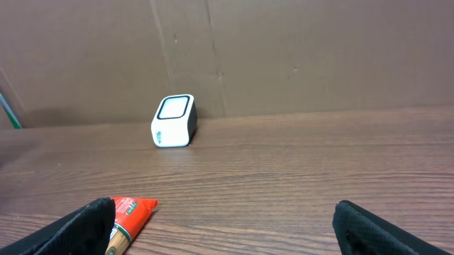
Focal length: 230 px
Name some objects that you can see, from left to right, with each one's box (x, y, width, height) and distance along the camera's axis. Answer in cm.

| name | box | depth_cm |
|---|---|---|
| orange snack packet | [106, 197, 52, 58] | 31.9 |
| white cube device | [151, 94, 46, 53] | 51.8 |

